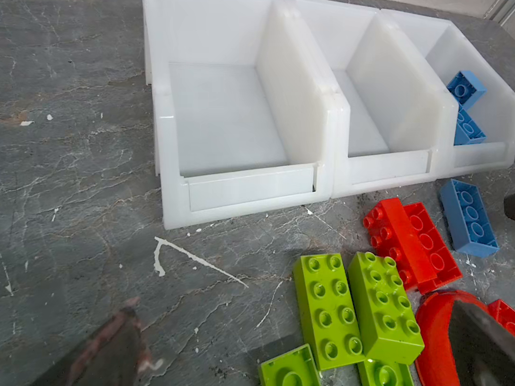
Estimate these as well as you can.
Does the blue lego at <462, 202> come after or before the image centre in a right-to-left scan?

before

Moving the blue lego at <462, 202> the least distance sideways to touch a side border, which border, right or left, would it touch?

right

